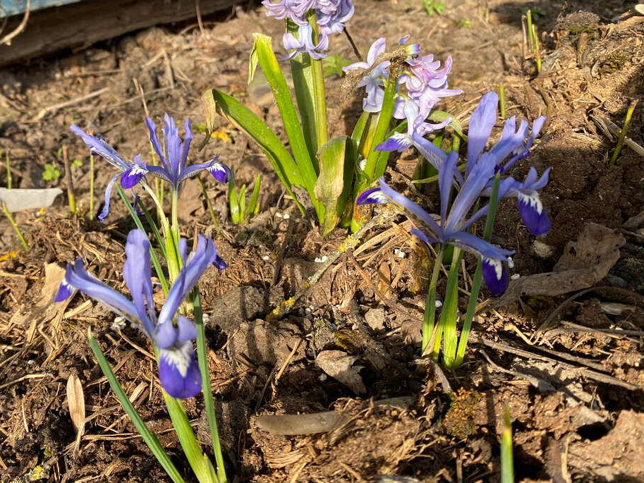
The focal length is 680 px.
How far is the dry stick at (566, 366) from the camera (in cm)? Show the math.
Opposite edges: (469, 336), (640, 388)
Actual span: about 12.2 cm
Span in the image = sqrt((640 - 469)^2 + (388 - 336)^2) = 179 px
Distance from the camera = focal length * actual span / span in the image = 680 * 12.2 / 179 = 46.3 cm
